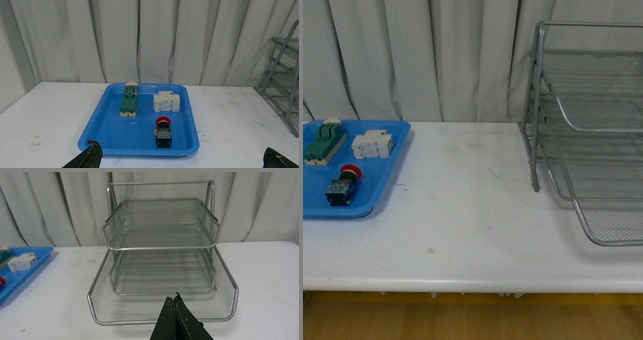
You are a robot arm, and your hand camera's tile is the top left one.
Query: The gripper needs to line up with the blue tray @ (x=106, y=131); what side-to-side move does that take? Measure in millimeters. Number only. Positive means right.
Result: -144
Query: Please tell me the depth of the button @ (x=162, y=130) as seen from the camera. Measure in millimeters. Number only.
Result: 464
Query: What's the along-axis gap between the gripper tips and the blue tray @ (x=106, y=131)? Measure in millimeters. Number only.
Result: 321
